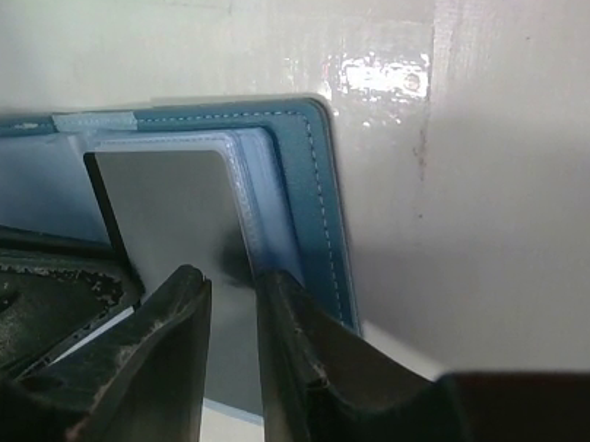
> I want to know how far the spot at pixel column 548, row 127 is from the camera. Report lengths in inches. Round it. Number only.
4
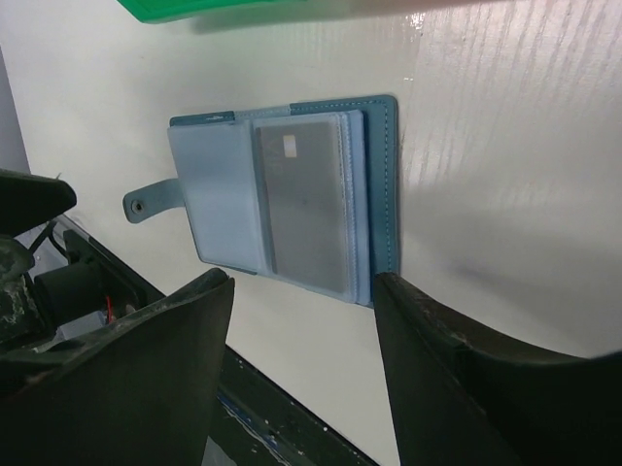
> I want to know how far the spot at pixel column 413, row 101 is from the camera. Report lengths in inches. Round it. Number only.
6
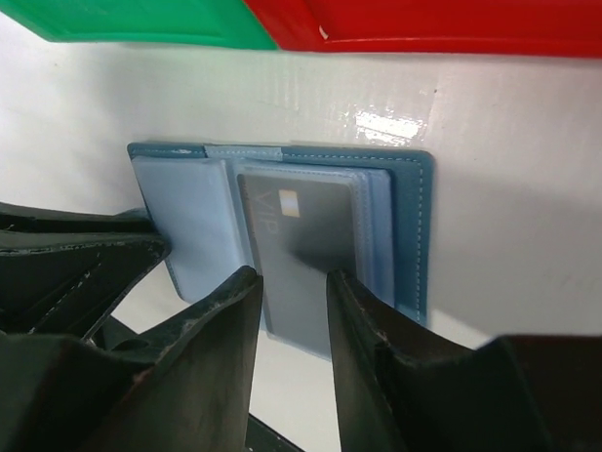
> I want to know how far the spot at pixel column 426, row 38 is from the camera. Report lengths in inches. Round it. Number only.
3
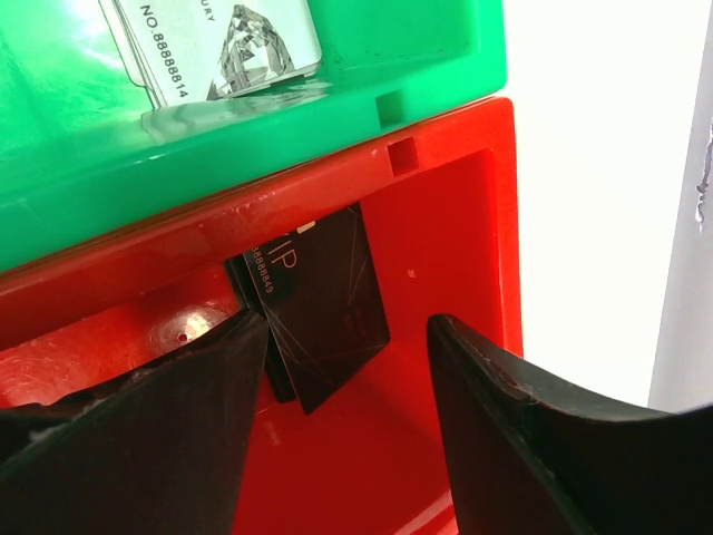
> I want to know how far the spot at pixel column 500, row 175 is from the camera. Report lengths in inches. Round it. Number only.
4
